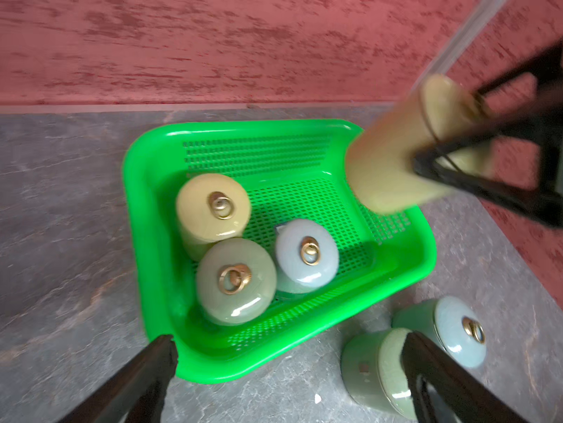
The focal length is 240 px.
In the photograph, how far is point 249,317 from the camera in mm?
231

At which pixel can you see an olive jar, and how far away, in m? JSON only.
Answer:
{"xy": [235, 282], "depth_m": 0.231}

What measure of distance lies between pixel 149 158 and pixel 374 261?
363 mm

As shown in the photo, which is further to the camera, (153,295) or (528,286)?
(528,286)

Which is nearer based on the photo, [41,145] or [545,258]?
[41,145]

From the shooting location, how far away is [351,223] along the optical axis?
436mm

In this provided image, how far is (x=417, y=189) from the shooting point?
18.1cm

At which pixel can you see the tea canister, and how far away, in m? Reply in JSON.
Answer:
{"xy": [389, 160], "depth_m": 0.184}

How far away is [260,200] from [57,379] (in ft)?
0.97

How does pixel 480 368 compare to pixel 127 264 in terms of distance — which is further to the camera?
pixel 480 368

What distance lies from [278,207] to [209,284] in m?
0.20

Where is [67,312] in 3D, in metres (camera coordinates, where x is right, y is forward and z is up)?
(-0.228, 0.262, -0.101)

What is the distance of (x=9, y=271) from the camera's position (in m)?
0.26

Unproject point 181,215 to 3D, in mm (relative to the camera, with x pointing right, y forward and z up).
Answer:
(-105, 255, -4)

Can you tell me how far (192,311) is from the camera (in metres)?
0.29

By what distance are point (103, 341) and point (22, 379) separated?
0.06m

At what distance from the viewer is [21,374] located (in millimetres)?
232

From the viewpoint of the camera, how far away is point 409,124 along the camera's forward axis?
0.544ft

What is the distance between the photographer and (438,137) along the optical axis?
15.1 cm
